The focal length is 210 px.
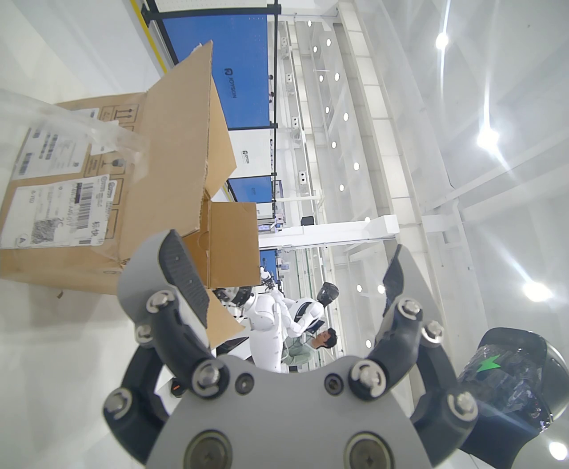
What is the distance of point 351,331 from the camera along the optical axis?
624.1cm

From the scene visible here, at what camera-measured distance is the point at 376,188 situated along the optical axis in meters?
5.393

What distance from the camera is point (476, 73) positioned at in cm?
310.8

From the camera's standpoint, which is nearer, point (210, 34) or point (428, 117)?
point (210, 34)

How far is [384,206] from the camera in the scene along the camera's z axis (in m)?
5.249

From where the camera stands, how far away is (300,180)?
261.21 inches

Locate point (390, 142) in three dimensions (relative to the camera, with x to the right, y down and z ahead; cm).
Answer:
(235.6, -217.2, 497.1)

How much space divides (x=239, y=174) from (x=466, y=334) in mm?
5559

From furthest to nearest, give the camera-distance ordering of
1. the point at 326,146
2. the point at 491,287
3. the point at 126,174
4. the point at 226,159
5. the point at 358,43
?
1. the point at 326,146
2. the point at 358,43
3. the point at 491,287
4. the point at 226,159
5. the point at 126,174

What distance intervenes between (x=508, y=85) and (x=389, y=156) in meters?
2.392

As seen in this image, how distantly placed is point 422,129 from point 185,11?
4.506 meters

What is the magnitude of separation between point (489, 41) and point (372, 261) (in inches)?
193.09

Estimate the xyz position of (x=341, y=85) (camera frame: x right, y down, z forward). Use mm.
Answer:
(1469, -4322, 6002)

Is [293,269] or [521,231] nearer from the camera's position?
[521,231]

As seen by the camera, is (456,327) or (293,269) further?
(293,269)

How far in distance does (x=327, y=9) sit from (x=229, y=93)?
5560 millimetres

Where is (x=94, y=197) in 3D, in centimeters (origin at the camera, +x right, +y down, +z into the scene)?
(-21.6, -4.0, 22.3)

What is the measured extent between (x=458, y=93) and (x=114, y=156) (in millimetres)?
5119

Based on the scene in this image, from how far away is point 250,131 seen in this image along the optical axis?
3.153 meters

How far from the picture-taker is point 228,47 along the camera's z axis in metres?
2.011

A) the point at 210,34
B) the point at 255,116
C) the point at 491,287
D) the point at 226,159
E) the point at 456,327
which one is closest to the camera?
the point at 226,159

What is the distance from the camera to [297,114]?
6547mm

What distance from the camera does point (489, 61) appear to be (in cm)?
286.8
